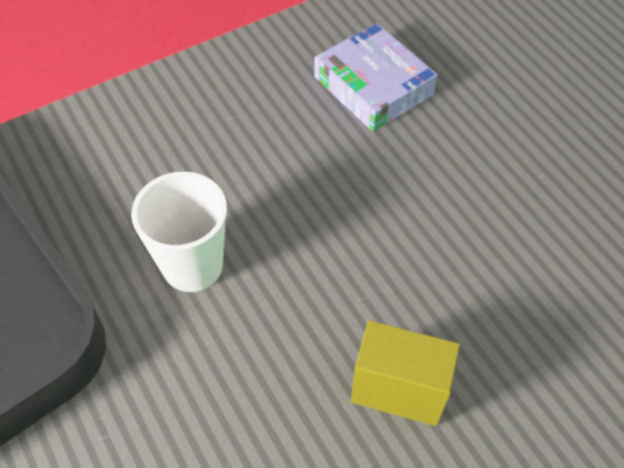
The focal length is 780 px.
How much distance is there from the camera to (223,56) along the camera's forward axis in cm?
77.0

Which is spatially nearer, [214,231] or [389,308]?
[214,231]

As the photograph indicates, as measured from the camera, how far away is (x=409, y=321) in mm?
613

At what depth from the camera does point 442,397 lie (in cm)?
52.0

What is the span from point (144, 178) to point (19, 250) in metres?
0.12

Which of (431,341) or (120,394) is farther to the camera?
(120,394)

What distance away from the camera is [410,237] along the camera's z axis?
65.6cm

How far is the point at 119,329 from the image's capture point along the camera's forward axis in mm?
608

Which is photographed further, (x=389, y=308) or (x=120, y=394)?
(x=389, y=308)

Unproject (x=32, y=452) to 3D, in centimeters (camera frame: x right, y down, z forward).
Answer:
(-20.0, 15.7, 55.5)

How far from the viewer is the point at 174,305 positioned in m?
0.62

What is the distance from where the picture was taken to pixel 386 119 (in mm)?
717

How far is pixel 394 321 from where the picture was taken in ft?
2.01

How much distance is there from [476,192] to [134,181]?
302 millimetres

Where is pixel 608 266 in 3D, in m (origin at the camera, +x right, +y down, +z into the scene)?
(0.245, 0.027, 0.641)

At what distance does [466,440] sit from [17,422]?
1.056 ft

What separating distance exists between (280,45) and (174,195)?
24.9 cm
